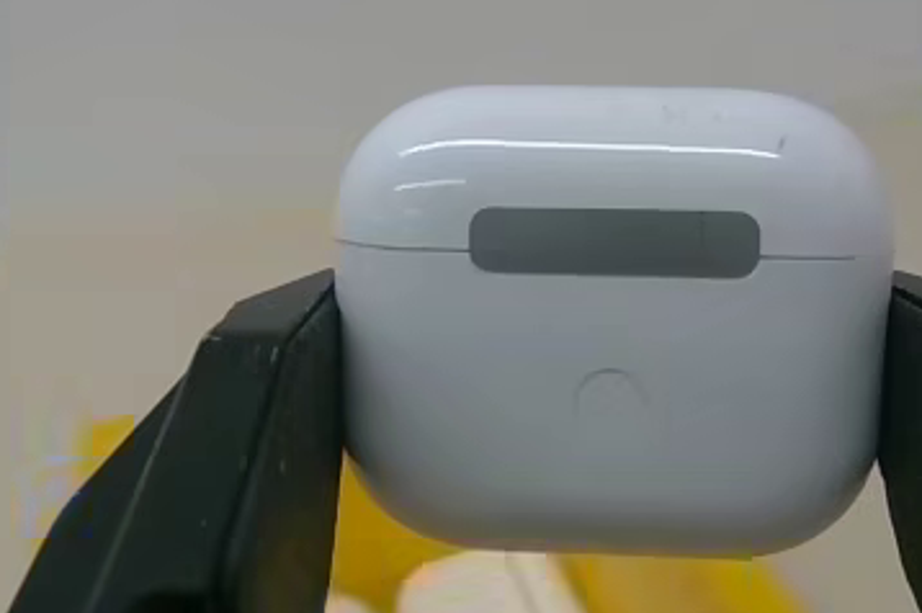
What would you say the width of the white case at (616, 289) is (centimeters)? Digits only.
5
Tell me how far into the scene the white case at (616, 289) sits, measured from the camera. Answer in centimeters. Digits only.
9
